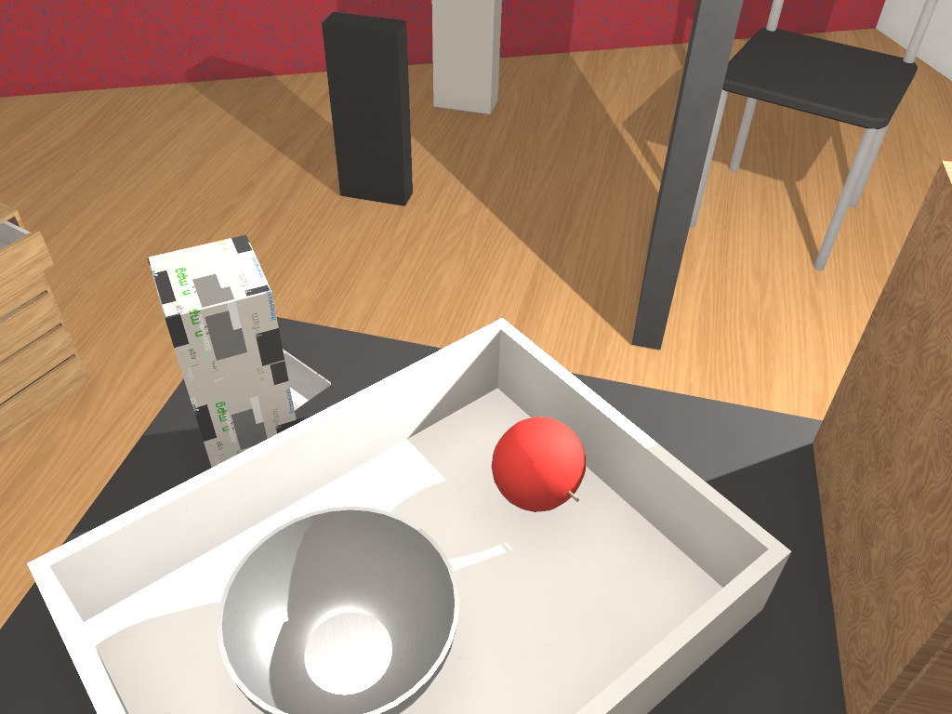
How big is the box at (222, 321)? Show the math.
Physical span ≈ 15.5 cm
Edges: (199, 246), (261, 442)
Span in pixels = √((261 − 199)² + (442 − 246)²) = 206 px
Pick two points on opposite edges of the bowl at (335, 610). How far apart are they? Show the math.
Physical span ≈ 15.1 cm
Edges: (218, 610), (458, 610)
Span in pixels = 458 − 218 = 240 px
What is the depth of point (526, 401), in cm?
72.5
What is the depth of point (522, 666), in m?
0.564
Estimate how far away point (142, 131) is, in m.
2.804
